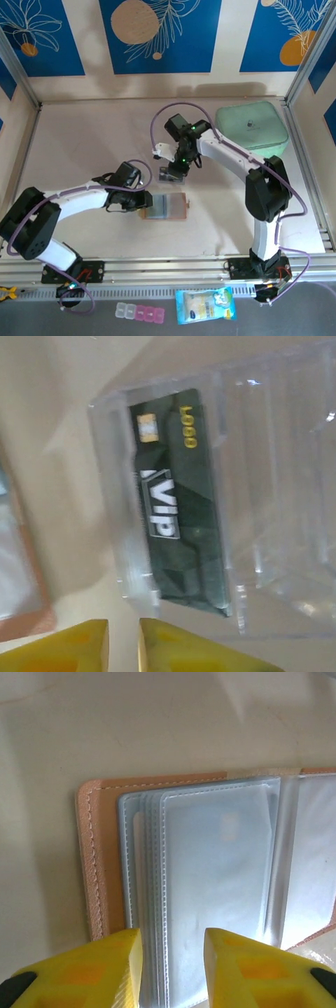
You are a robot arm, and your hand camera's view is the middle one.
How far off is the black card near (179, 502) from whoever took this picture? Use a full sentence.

Relative to the camera, the black card near (179, 502) sits at a depth of 14.1 centimeters.

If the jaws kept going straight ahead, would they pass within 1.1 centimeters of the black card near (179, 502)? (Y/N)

N

